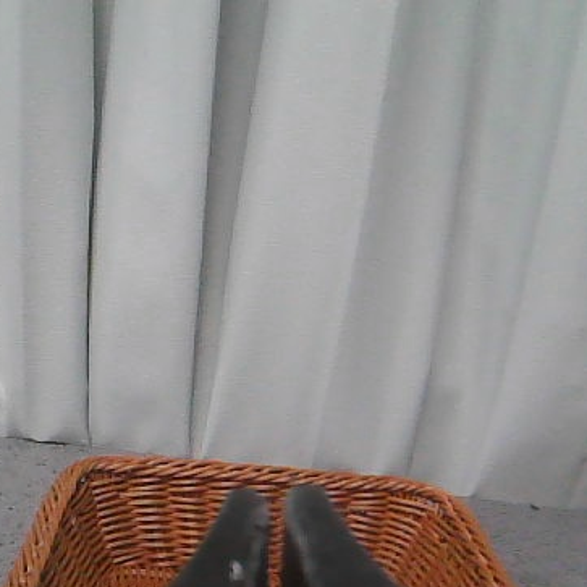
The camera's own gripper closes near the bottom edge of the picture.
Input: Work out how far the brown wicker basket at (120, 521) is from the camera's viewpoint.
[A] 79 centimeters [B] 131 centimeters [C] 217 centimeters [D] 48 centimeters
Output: [D] 48 centimeters
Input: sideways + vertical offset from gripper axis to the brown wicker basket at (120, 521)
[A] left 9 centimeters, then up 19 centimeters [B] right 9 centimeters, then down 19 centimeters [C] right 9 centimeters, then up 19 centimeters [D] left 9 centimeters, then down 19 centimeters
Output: [D] left 9 centimeters, then down 19 centimeters
